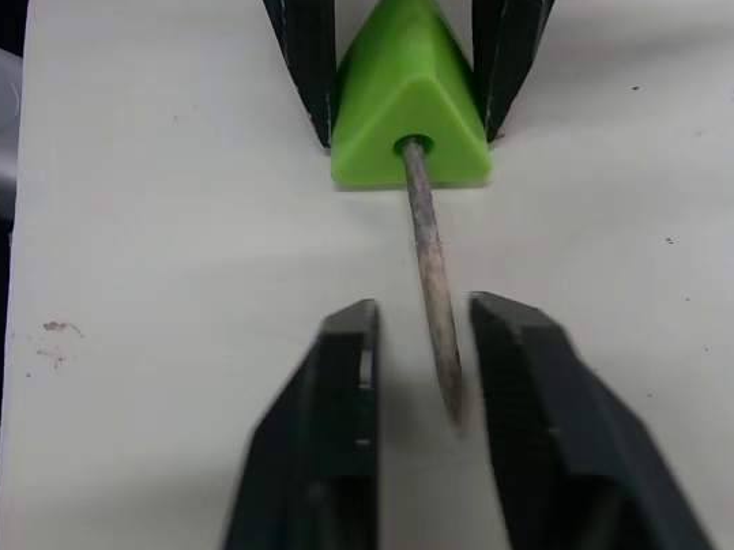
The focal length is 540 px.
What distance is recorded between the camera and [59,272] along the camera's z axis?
10.7 cm

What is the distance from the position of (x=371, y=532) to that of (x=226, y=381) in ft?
0.15

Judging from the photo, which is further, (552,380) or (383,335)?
(383,335)

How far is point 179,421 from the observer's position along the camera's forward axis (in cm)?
9.7

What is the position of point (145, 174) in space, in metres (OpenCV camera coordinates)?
(-0.047, -0.021, 0.114)

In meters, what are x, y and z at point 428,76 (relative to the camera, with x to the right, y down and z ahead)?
(0.010, -0.034, 0.090)

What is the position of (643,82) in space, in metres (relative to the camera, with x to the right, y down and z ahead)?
(0.063, -0.044, 0.119)

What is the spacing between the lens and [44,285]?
0.349 feet

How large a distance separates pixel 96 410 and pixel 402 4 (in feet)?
0.32

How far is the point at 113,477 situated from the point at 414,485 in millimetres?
53

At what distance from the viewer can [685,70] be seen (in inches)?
4.75

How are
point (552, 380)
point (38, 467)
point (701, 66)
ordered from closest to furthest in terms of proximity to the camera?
point (552, 380)
point (38, 467)
point (701, 66)

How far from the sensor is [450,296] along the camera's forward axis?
3.99 inches

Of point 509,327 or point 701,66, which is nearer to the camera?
point 509,327

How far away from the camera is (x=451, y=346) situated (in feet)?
0.32

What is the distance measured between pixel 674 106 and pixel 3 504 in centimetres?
15.5

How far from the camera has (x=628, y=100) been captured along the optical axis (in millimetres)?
118

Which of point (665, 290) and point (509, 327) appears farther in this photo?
point (665, 290)

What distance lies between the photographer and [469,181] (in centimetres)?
11.1

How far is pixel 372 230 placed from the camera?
0.357ft

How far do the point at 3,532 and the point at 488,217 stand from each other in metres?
0.10

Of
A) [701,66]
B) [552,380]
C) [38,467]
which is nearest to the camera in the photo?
[552,380]

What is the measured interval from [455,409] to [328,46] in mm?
70
